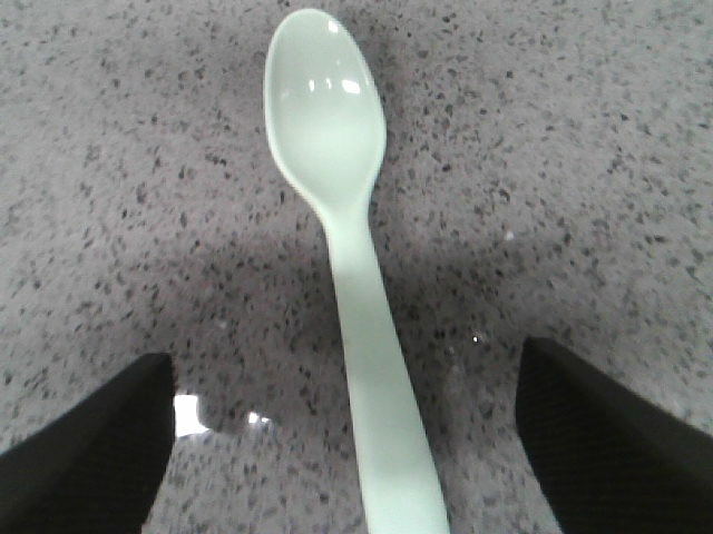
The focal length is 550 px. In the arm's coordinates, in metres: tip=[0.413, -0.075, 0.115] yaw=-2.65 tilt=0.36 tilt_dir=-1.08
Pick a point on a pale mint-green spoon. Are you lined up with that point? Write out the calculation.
Pale mint-green spoon: pixel (335, 167)
Where the gripper would land: (342, 349)
Offset right in the picture ≈ -0.003 m
Offset up in the picture ≈ 0.050 m
Picture right, in the arm's axes = (cos(yaw), sin(yaw)) = (cos(-2.65), sin(-2.65)) = (-0.882, -0.472)
Picture up, in the arm's axes = (-sin(yaw), cos(yaw)) = (0.472, -0.882)
Move = offset right × picture right + offset up × picture up = -0.003 × (-0.882, -0.472) + 0.050 × (0.472, -0.882) = (0.026, -0.043) m
Target = tip + move = (0.413, -0.075) + (0.026, -0.043) = (0.439, -0.118) m
Length of the move = √(0.026² + (-0.043)²) = 0.050 m
Lined up (within 0.02 m)? 0.050 ≥ 0.02, so no
